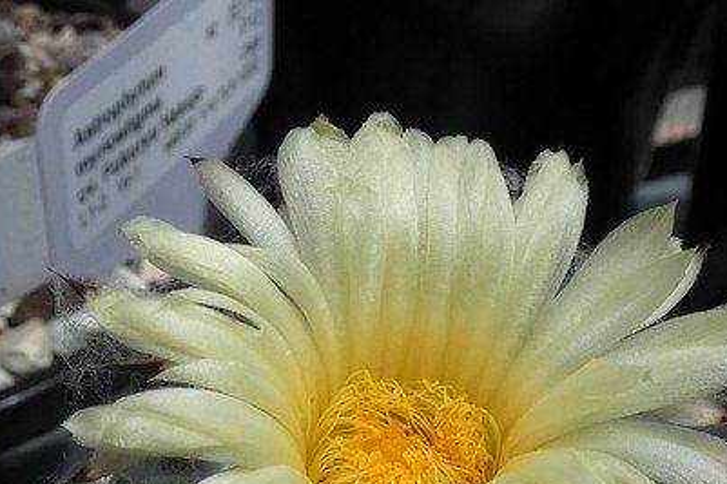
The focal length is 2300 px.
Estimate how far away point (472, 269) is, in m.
0.18
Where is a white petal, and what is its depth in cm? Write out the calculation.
Position in the image: (356, 232)
Edge pixels: (327, 122), (383, 368)
Size in the image = sqrt((383 - 327)^2 + (368 - 122)^2) = 252 px
True size: about 2.0 cm
Depth = focal length * true size / size in the image = 2300 * 2.0 / 252 = 18.3 cm
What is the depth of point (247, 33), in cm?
27.2
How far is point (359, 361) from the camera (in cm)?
19.2
